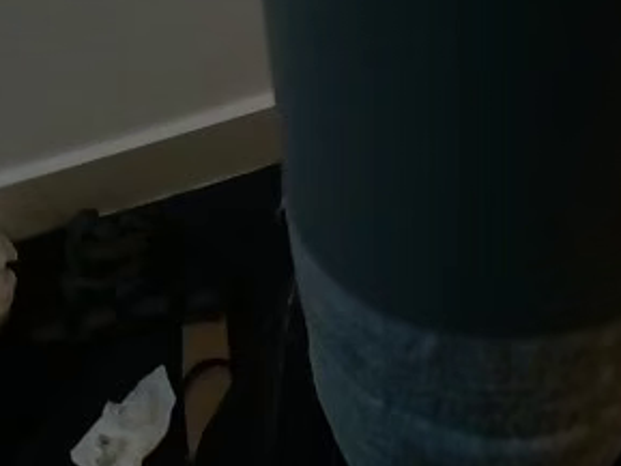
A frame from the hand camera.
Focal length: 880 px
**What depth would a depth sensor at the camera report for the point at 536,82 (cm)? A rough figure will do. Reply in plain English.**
In camera coordinates, the point at 536,82 has a depth of 4 centimetres.

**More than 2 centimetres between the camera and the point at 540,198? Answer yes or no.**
Yes.

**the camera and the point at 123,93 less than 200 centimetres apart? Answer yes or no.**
Yes.

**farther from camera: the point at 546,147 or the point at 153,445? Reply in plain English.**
Of the point at 546,147 and the point at 153,445, the one sitting further away is the point at 153,445.

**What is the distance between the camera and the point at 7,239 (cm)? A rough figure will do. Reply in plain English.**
From where the picture was taken, the point at 7,239 is about 87 centimetres away.

